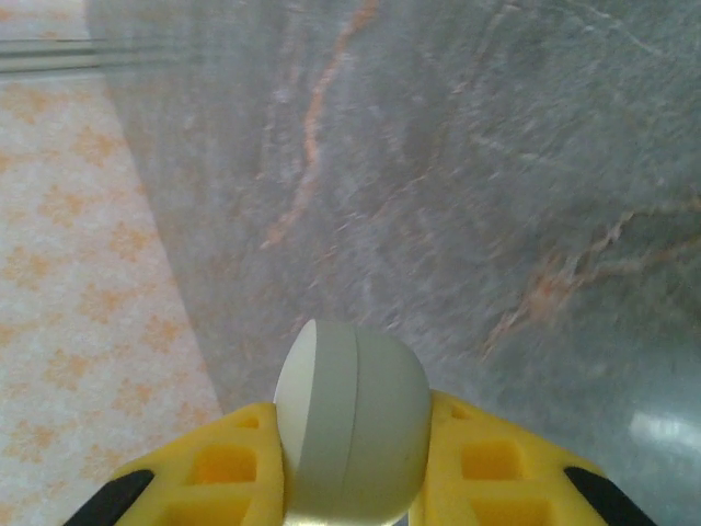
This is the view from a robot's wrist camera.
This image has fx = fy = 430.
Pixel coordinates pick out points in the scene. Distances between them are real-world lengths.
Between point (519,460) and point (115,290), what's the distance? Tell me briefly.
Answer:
approx 65.6 cm
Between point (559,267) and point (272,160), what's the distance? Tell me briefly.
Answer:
approx 15.2 cm
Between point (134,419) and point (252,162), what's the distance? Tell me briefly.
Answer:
approx 53.8 cm
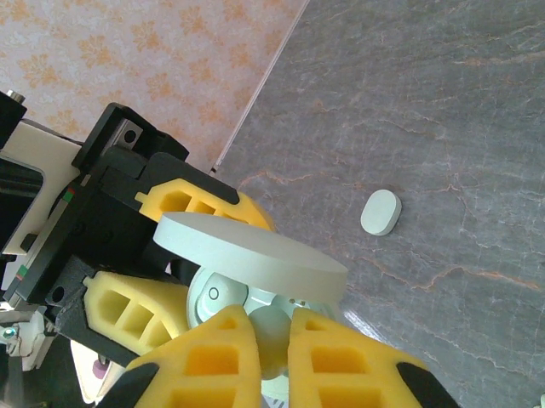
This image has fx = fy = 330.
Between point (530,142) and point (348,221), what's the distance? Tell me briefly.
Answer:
approx 22.8 cm
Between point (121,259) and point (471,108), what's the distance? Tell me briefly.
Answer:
approx 41.8 cm
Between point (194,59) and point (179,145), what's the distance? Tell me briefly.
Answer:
approx 58.4 cm
